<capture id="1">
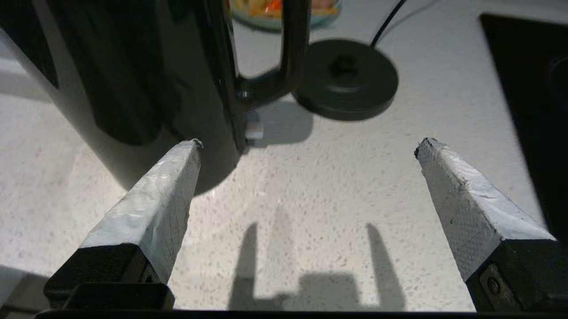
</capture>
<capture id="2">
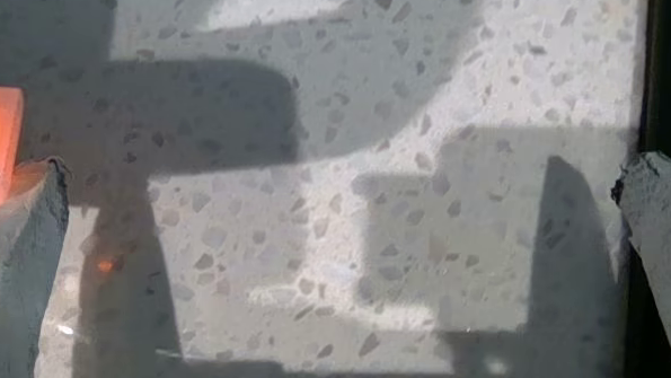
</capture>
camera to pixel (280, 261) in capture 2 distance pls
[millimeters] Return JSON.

{"value_mm": 154}

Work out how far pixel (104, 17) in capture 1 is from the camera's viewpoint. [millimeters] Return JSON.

{"value_mm": 132}

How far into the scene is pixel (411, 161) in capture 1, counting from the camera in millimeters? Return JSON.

{"value_mm": 313}

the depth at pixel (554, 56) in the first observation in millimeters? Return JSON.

{"value_mm": 425}

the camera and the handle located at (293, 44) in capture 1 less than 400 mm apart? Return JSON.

{"value": true}

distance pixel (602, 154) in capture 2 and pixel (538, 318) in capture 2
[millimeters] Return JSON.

{"value_mm": 40}

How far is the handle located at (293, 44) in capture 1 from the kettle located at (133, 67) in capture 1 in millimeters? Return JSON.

{"value_mm": 99}

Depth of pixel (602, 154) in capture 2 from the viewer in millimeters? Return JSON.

{"value_mm": 162}

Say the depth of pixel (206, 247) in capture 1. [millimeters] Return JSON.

{"value_mm": 255}

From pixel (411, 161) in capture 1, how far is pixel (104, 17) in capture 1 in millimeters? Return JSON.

{"value_mm": 294}

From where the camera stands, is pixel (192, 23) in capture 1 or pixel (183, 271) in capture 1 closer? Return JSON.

{"value": "pixel (192, 23) in capture 1"}

